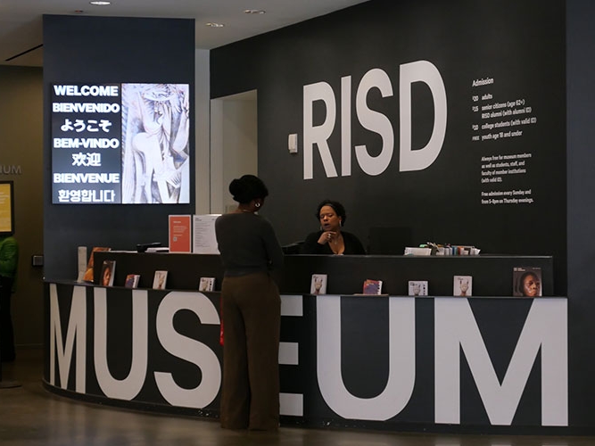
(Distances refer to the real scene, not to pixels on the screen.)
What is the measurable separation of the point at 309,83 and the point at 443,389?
4.14m

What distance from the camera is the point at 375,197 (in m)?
8.83

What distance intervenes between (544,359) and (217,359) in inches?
84.7

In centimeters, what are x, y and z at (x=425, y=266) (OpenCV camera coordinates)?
(82, 28, 657)

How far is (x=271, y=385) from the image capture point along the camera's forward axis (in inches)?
258

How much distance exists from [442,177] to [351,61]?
1660mm

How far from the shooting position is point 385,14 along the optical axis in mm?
8714

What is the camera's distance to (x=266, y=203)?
34.1ft

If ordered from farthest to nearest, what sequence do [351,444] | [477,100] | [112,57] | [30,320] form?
[30,320], [112,57], [477,100], [351,444]

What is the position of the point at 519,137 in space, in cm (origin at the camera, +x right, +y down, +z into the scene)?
(155, -60, 723)

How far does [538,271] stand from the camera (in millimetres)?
6396

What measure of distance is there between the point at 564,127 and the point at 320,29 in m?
3.42

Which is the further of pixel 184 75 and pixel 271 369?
pixel 184 75

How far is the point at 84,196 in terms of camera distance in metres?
9.06

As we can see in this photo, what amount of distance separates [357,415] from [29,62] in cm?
686

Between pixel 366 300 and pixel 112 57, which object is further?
pixel 112 57

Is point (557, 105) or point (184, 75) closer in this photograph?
point (557, 105)

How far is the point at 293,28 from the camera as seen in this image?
9.92 m

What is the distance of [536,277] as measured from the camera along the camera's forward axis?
6393mm

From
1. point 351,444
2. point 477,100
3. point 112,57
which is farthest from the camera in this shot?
point 112,57

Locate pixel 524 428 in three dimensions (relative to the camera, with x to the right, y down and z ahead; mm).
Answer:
(1391, 1262, 6341)

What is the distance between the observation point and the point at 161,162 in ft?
29.9

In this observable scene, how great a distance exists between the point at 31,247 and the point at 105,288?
4.65 metres
